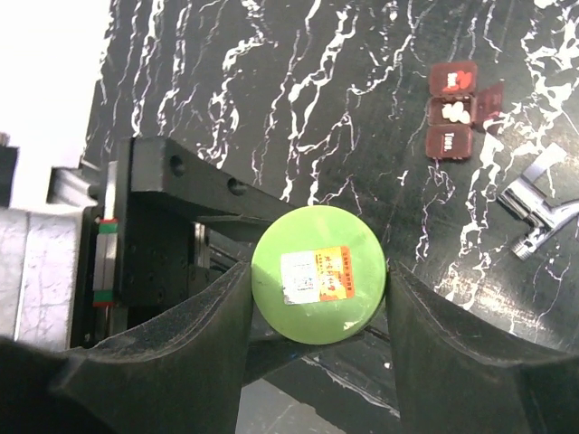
(1) Which sits closer to the camera, the spot at pixel (x=284, y=47) or the spot at pixel (x=398, y=287), in this frame?
Solution: spot at pixel (x=398, y=287)
(2) Give me the range from the camera to the spot at pixel (x=255, y=172). Use centimetres. Leave out the unit.
Solution: 48.1
(3) Tell me the distance from the viewpoint to the spot at pixel (x=538, y=332). Use centimetres. Leave out the unit.
Solution: 32.8
